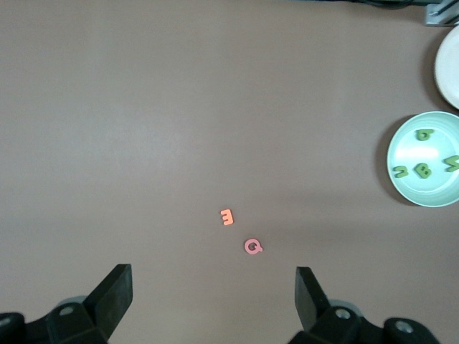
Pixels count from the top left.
> Going 100 centimeters along the direction the fingers point: short of the orange letter still?
Options: No | Yes
No
> Follow the gripper's pointing line: does it get within 5 centimeters of the orange letter?
Options: No | Yes
No
